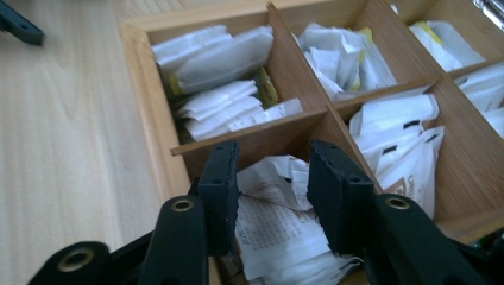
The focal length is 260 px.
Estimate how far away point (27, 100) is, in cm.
18.6
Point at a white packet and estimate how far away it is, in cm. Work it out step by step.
Location: (221, 64)
Edges: (180, 85), (272, 39)
Span in the image = √((272 - 180)² + (85 - 39)²) = 103 px
Actual span ≈ 5.7 cm
Distance = focal length · actual span / span in the image = 260 · 5.7 / 103 = 14.4 cm
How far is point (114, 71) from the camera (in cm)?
20.4
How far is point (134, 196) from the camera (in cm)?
16.5
